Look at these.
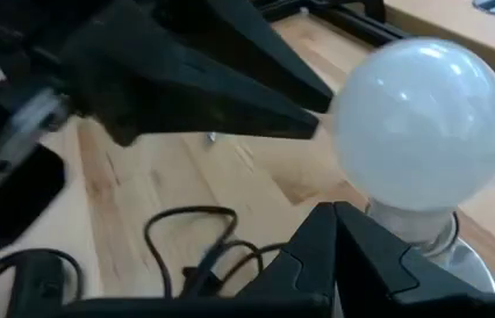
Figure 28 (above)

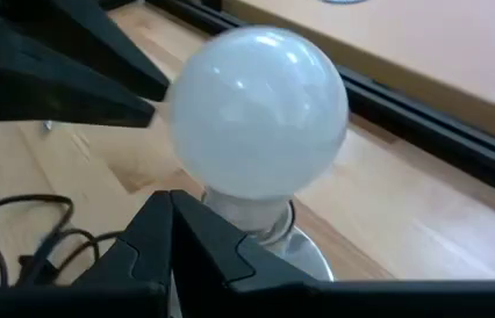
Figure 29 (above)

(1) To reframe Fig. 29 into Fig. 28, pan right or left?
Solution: left
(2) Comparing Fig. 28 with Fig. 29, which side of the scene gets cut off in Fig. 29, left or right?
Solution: left
